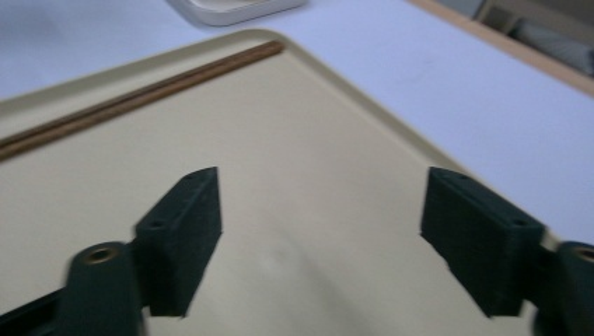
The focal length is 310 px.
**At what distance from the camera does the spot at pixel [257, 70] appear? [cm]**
26.4 centimeters

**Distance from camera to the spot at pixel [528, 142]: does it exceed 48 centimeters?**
nope

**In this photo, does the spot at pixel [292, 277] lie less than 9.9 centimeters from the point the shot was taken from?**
nope

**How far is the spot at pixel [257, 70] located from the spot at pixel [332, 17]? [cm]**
14.2 centimeters

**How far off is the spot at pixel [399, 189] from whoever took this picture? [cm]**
20.2 centimeters

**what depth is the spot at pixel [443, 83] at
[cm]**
28.8 centimeters

